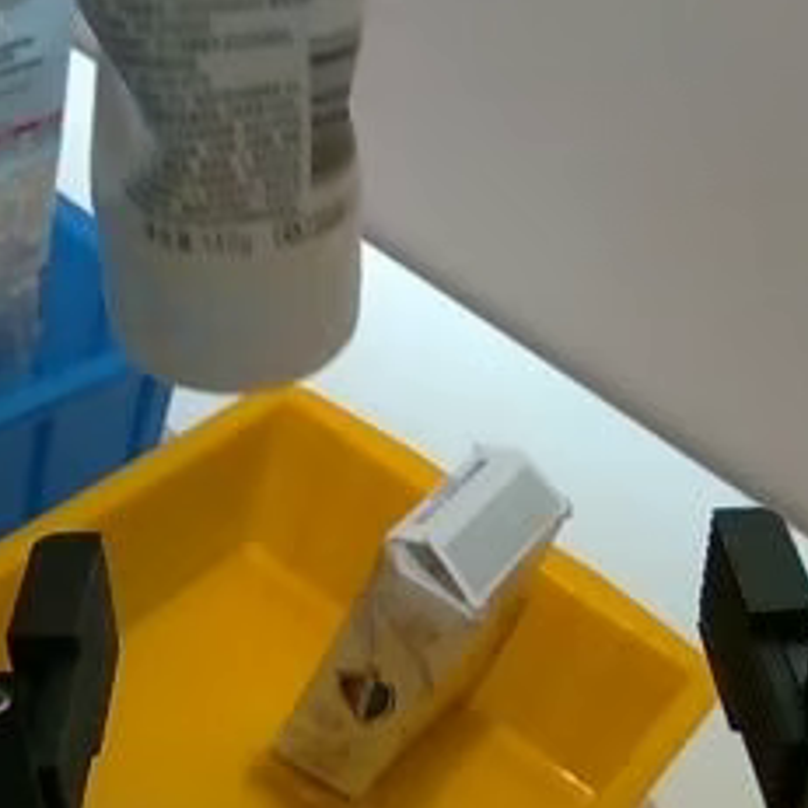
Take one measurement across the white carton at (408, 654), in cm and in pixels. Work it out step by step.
Physical span: about 11.8 cm
Edge pixels: (335, 790), (518, 455)
Span in the image = sqrt((518 - 335)^2 + (790 - 455)^2) = 382 px
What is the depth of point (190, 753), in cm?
43.1
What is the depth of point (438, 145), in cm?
67.0
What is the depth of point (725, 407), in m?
0.626
